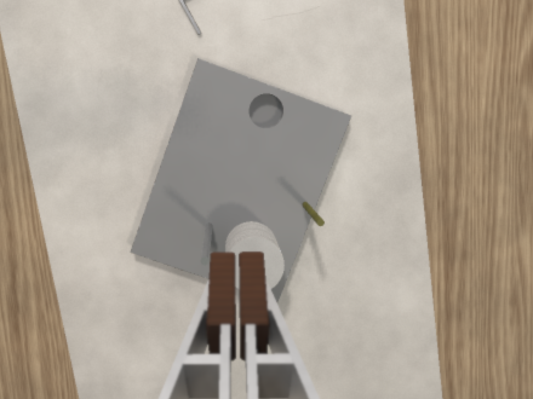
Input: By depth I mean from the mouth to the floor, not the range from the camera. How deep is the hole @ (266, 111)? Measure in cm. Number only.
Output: 0.9
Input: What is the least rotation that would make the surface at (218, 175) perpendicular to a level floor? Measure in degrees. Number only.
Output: 90
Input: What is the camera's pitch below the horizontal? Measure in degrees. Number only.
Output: 76
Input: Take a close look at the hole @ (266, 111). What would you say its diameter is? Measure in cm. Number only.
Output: 2.3
